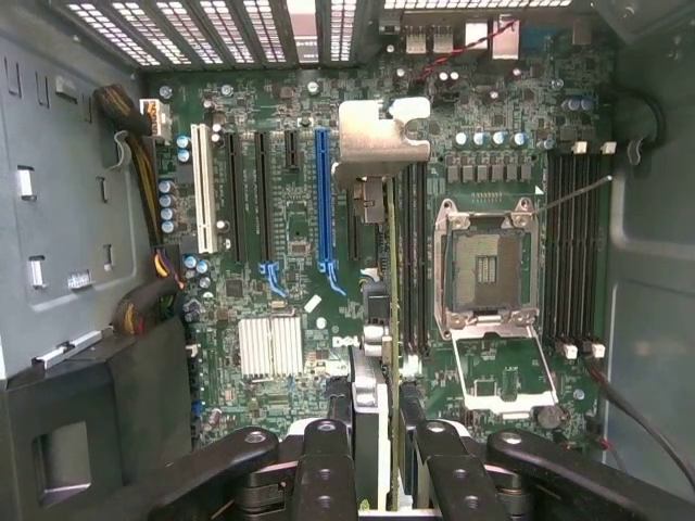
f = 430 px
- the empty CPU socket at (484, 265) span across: 7.7 centimetres
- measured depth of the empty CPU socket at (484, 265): 30.9 centimetres
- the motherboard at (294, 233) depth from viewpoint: 30.4 centimetres
